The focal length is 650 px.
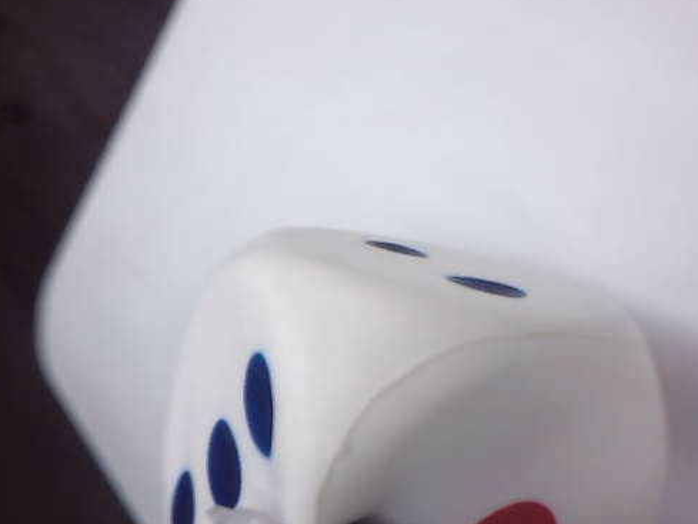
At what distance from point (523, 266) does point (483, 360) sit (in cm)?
12.8

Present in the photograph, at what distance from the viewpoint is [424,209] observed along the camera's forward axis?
243 millimetres

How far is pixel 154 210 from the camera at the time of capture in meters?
0.34

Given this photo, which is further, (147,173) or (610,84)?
(147,173)

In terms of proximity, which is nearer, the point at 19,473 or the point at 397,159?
the point at 397,159

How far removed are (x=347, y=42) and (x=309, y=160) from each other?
0.05 meters

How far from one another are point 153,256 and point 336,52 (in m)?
0.14

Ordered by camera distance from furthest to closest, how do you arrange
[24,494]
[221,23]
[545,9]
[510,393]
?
[24,494] → [221,23] → [545,9] → [510,393]

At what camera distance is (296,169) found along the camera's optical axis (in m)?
0.28

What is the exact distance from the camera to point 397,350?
92 millimetres

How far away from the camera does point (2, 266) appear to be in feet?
5.72

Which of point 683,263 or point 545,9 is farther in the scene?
point 545,9

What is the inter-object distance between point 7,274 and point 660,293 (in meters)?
1.81

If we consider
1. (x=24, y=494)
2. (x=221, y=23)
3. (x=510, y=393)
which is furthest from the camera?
(x=24, y=494)

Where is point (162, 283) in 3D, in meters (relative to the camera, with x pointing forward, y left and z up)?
(0.330, 0.093, -0.011)

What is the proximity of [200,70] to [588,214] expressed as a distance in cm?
21.0

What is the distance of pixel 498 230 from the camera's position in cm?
22.4

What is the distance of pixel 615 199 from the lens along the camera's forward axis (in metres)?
0.20

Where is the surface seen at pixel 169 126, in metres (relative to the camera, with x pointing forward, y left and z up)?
(0.340, 0.092, 0.069)

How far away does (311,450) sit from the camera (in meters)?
0.09

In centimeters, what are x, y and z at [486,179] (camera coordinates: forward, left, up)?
(22.9, -4.9, 2.9)

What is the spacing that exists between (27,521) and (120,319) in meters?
1.50

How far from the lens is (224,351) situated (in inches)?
4.91
